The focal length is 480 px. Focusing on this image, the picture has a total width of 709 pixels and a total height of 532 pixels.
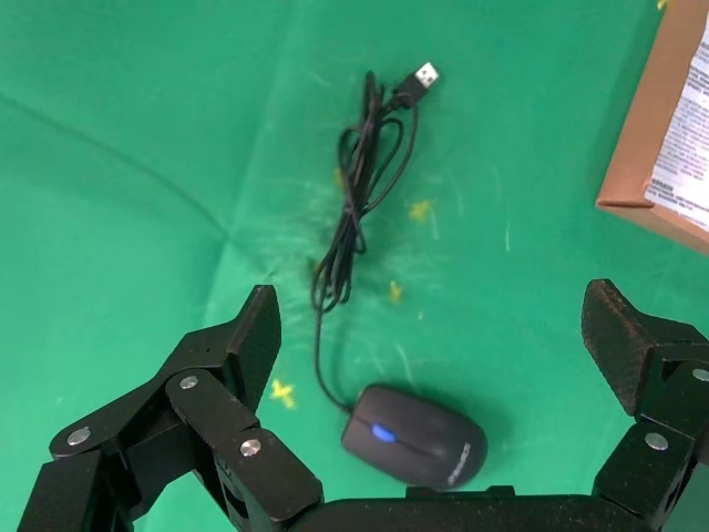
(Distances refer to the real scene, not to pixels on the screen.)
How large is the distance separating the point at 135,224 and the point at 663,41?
1.211 ft

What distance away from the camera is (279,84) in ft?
0.96

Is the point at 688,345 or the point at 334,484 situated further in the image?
the point at 334,484

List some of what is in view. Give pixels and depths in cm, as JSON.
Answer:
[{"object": "USB plug", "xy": [425, 77], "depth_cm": 29.9}, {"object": "mouse", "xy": [414, 433], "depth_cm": 32.7}]

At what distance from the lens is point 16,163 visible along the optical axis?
0.916ft

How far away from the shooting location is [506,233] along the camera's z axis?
32.8cm

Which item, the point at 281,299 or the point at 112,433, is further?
the point at 281,299

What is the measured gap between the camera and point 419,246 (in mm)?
322

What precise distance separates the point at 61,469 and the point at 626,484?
91 millimetres

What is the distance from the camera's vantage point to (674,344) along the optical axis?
106mm

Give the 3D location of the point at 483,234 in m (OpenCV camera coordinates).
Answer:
(0.089, -0.022, 0.327)

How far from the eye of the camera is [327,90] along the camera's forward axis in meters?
0.30

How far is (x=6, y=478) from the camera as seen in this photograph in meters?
0.31

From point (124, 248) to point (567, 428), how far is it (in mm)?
339

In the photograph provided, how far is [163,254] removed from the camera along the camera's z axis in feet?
0.98

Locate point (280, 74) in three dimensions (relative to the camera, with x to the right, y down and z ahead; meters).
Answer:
(-0.043, -0.113, 0.293)

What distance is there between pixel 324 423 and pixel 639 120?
304mm

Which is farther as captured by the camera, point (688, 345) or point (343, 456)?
point (343, 456)
